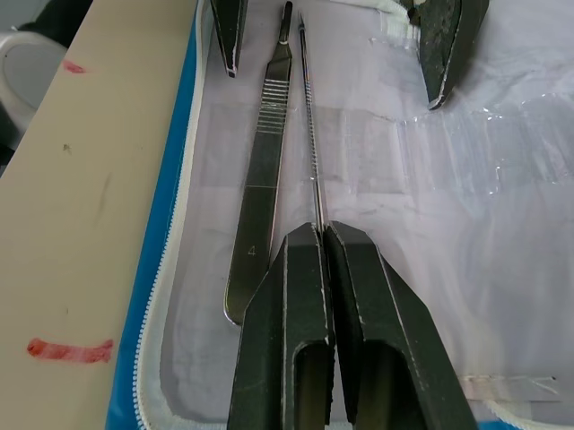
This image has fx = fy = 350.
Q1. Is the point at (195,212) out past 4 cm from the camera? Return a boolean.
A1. true

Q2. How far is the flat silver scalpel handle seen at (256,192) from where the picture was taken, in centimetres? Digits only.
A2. 10.4

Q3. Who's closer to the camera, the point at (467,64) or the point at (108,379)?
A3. point at (108,379)

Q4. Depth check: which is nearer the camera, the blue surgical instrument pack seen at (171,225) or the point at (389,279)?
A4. point at (389,279)

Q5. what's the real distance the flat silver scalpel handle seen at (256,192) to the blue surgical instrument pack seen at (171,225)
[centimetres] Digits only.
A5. 2.6

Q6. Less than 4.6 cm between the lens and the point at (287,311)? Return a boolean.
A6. false

